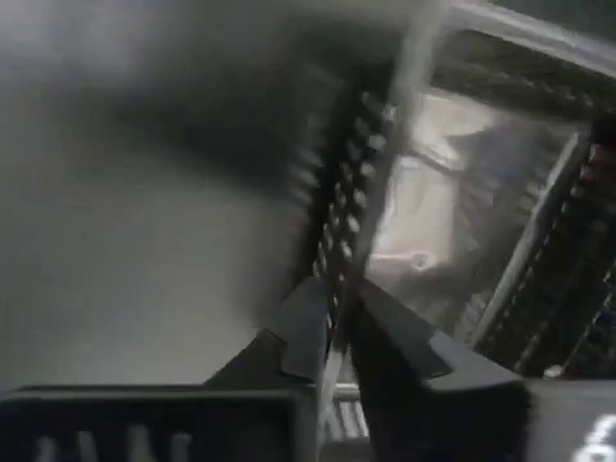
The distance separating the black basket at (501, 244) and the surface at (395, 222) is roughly 0.05 meters.
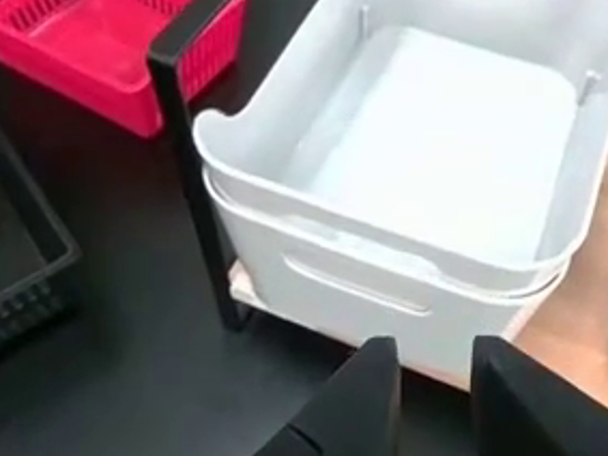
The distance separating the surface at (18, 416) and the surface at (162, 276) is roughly 0.10 meters.
